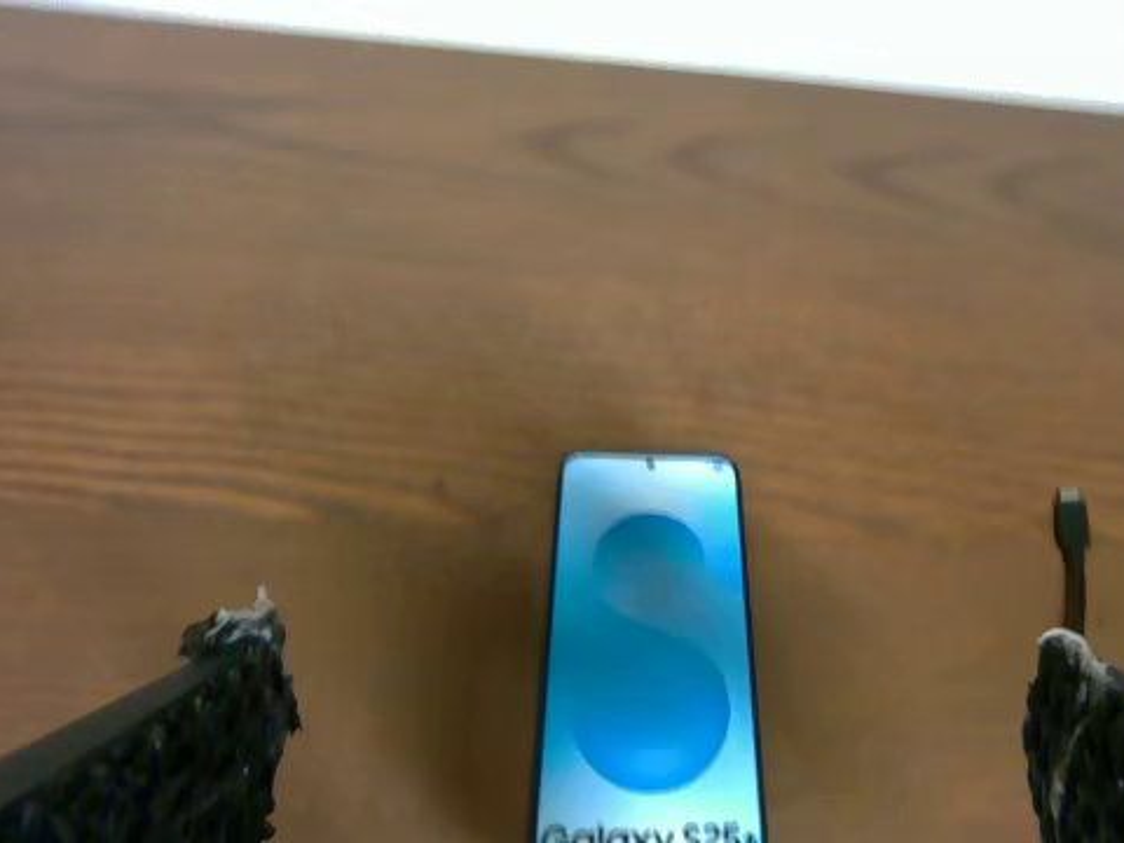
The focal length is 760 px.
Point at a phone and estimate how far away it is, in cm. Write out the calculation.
Location: (649, 741)
Edges: (546, 647), (750, 647)
Apparent span = 750 − 546 = 204 px
Actual span ≈ 7.3 cm
Distance = focal length × actual span ÷ apparent span = 760 × 7.3 ÷ 204 = 27.2 cm
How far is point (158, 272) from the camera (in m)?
0.36
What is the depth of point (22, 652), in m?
0.26
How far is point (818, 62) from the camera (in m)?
0.52
